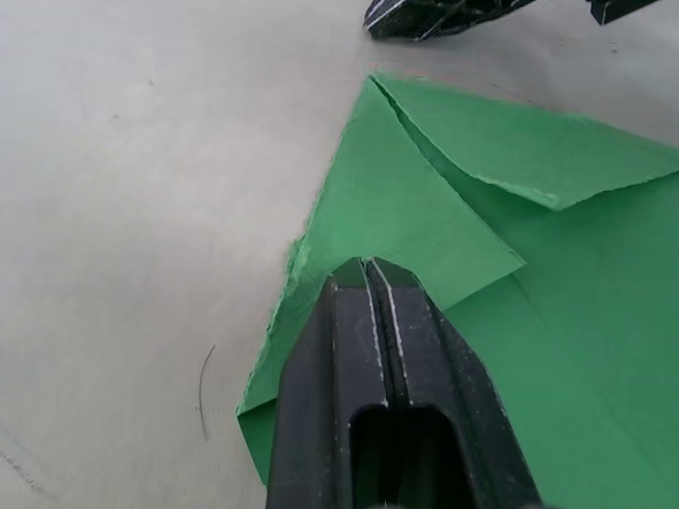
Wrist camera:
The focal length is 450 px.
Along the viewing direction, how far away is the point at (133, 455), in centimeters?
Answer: 8.3 cm
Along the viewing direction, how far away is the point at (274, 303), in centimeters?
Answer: 9.9 cm
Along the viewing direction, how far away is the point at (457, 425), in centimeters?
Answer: 5.8 cm
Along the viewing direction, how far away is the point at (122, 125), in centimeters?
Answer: 11.8 cm
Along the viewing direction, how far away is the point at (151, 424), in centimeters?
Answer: 8.5 cm
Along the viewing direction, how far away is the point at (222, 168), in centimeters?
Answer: 11.5 cm
